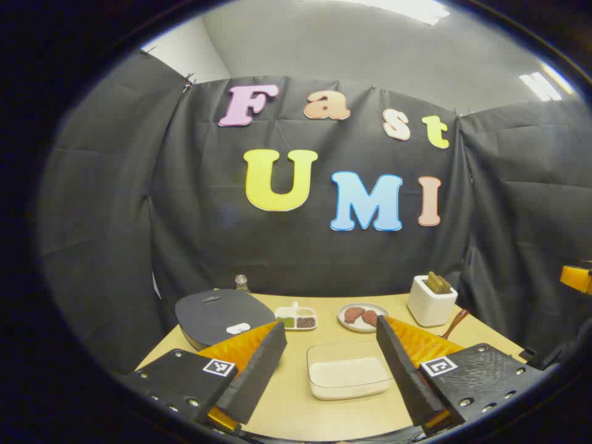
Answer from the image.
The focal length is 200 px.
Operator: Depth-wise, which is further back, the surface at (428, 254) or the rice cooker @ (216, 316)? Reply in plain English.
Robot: Of the surface at (428, 254) and the rice cooker @ (216, 316), the one farther from the camera is the surface at (428, 254).
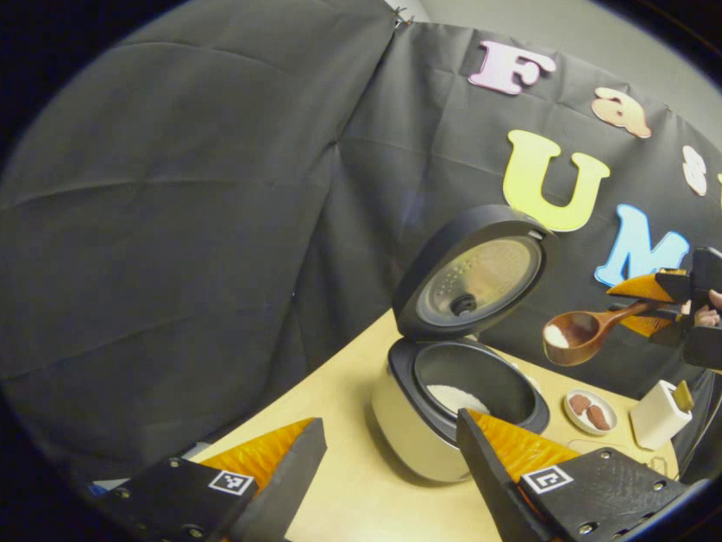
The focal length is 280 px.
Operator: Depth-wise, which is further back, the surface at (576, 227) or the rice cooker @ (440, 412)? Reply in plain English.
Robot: Of the surface at (576, 227) and the rice cooker @ (440, 412), the one farther from the camera is the surface at (576, 227).
